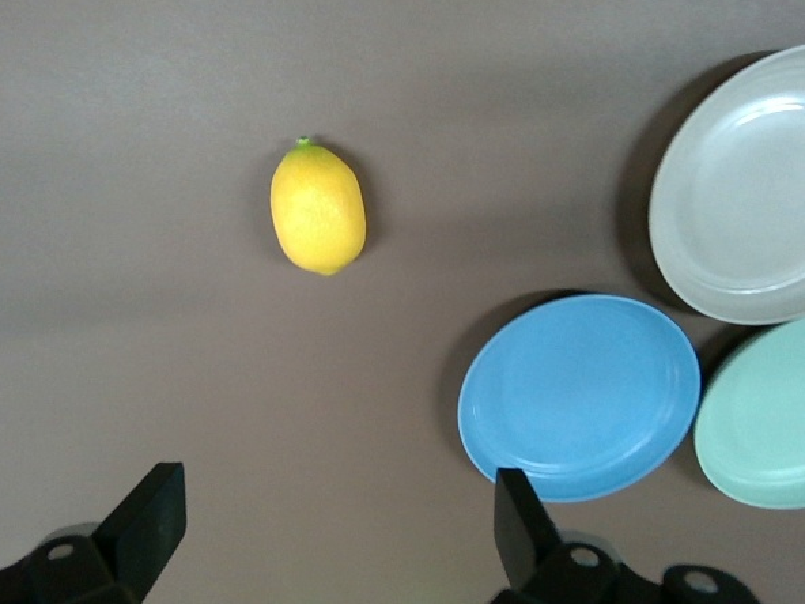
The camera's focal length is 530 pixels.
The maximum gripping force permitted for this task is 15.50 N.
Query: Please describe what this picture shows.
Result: The picture shows a yellow lemon and three plates, coloured white, blue and mint green, on a plain greyish surface, with two black gripper fingers at the bottom edge.
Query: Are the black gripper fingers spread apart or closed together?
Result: The gripper fingers are spread apart.
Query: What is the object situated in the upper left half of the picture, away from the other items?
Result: It is a yellow lemon.
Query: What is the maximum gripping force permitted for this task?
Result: The maximum permitted gripping force is 15.50 N.
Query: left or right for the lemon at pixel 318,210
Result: Left
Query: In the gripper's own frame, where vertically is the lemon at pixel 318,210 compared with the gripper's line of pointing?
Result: 10.0cm up
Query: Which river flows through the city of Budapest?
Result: The Danube
